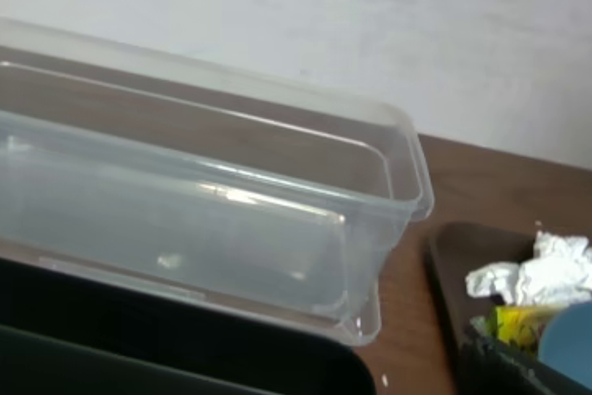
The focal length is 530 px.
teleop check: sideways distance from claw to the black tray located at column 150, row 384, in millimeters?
38 millimeters to the left.
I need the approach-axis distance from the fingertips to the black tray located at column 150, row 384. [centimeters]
Approximately 13.0 centimeters.
